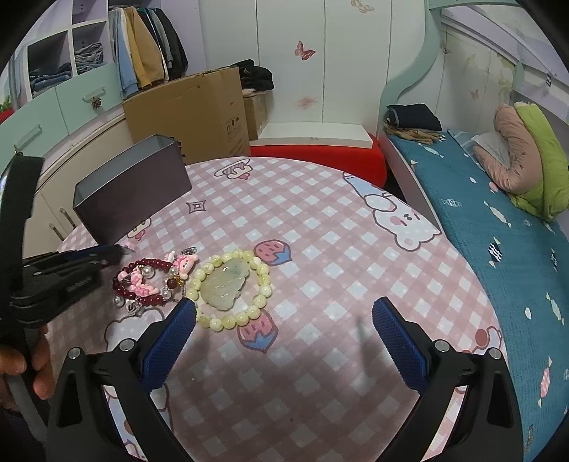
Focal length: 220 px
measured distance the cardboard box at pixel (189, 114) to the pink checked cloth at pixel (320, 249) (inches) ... 30
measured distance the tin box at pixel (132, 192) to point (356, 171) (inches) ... 46
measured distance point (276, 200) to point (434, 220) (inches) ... 27
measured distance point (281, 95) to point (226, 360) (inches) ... 57
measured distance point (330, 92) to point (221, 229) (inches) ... 53
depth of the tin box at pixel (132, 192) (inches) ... 8
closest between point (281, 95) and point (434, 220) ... point (434, 220)
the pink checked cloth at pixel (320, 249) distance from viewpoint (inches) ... 7
